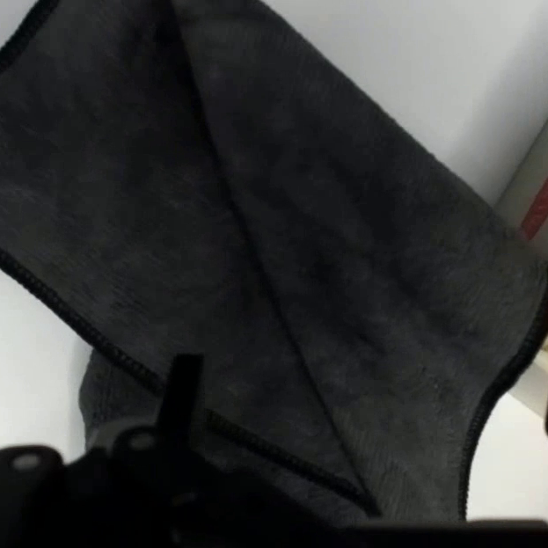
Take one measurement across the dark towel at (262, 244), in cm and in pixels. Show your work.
Real size ≈ 14.4 cm
Edges: (101, 423), (382, 112)
Apparent size = √((382 - 101)² + (423 - 112)²) = 419 px
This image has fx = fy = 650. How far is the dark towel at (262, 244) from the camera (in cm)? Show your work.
Depth = focal length · real size / apparent size = 650 · 14.4 / 419 = 22.3 cm
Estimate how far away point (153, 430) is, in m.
0.118
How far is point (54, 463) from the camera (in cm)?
10.7
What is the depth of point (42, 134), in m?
0.229
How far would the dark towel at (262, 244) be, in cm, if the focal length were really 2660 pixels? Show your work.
Depth = focal length · real size / apparent size = 2660 · 14.4 / 419 = 91.4 cm
